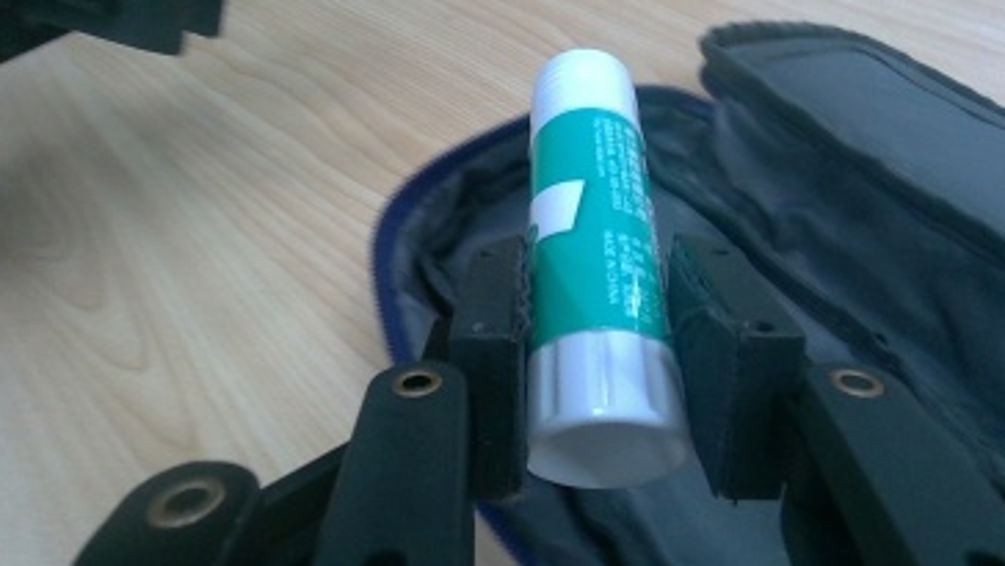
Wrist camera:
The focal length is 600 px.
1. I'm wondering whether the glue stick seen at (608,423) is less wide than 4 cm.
yes
